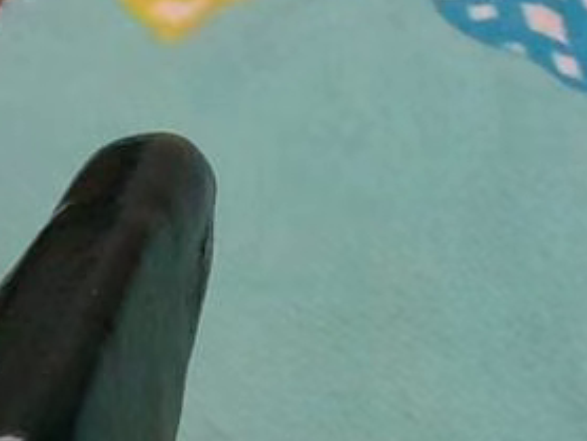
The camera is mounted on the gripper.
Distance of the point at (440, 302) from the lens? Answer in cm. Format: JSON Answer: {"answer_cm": 20.8}
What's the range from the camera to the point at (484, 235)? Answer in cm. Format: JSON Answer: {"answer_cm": 22.5}
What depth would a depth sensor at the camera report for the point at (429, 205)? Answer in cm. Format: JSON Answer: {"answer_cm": 23.2}
